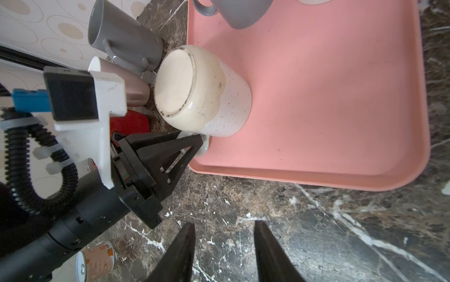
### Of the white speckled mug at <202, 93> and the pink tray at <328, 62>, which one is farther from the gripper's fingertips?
The pink tray

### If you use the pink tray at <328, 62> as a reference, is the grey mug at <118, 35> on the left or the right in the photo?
Left

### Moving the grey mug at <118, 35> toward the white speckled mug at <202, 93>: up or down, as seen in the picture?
Down

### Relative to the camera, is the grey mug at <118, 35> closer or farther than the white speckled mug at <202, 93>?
Farther

